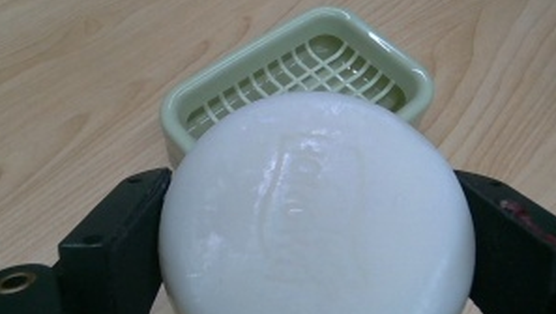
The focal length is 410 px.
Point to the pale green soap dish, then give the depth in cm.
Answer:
(302, 70), 22.3 cm

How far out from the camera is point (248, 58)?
209 millimetres

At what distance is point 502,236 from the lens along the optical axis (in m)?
0.076

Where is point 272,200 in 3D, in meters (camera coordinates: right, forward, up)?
(-0.001, 0.076, -0.008)

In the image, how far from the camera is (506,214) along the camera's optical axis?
0.076 metres

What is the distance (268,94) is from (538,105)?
0.522ft

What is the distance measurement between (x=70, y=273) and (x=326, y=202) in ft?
0.149

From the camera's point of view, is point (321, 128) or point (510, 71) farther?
point (510, 71)

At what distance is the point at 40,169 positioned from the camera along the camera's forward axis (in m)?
0.202

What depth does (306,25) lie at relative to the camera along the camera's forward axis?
22.2cm

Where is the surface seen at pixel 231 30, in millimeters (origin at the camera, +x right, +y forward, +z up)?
(-30, 258, 79)

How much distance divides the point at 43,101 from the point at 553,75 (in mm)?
301

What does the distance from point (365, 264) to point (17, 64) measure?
9.67 inches

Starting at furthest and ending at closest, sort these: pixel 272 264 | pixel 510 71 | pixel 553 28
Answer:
pixel 553 28 > pixel 510 71 > pixel 272 264

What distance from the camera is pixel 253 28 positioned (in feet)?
0.852

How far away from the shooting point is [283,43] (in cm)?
21.9

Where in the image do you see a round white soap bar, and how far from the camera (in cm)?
[315, 240], 7.3 cm

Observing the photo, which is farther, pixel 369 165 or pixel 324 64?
pixel 324 64

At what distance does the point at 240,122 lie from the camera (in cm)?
8.5
